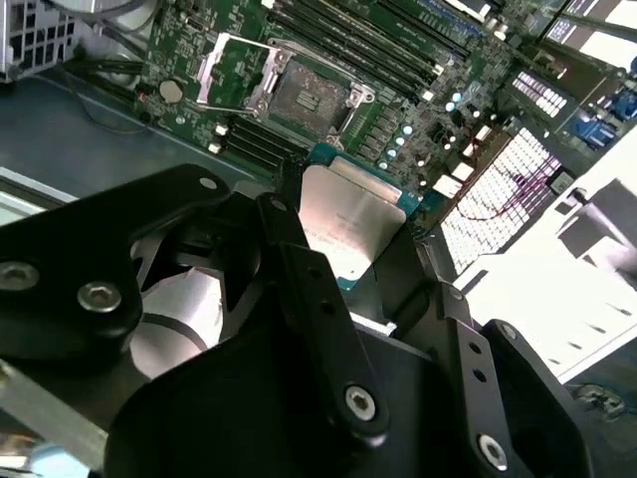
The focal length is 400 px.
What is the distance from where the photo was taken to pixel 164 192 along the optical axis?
3.64 inches

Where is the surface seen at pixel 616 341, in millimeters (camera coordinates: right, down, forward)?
(417, 145, 543)

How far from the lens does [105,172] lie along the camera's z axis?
0.29m

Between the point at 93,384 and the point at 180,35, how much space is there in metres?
0.34

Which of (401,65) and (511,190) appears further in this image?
(401,65)

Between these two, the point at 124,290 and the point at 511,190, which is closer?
the point at 124,290

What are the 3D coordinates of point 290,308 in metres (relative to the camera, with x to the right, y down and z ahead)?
(-0.005, 0.014, 0.078)

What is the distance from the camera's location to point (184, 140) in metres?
0.39

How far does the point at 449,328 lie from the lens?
0.10 metres

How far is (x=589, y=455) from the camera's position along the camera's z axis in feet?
0.25

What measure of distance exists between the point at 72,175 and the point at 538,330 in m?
0.57

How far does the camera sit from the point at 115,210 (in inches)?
3.18

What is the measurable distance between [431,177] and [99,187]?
11.13 inches

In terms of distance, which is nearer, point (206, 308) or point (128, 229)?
point (128, 229)

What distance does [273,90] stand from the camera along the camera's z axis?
34.8 cm

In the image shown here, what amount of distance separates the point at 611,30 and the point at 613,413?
2.42 m

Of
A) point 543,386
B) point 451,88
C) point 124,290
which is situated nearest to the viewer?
point 124,290

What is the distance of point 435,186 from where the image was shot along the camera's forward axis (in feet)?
1.20

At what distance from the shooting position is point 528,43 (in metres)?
0.32

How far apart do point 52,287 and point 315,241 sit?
0.330ft

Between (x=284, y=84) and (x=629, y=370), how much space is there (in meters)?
2.20

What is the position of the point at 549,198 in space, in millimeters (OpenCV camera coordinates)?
(144, -24, 243)

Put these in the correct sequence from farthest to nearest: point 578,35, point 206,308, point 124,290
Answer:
1. point 206,308
2. point 578,35
3. point 124,290
